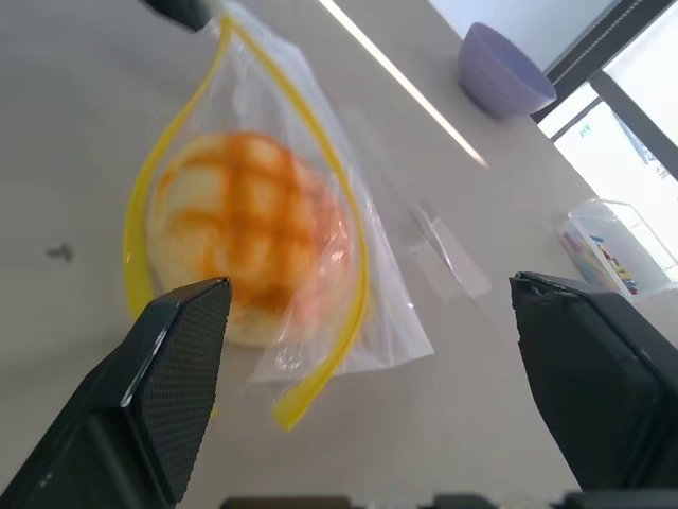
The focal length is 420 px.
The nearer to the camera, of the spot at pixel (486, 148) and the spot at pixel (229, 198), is the spot at pixel (229, 198).
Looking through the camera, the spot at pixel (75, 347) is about 5.3 in away.
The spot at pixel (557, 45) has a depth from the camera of 29.2 in.
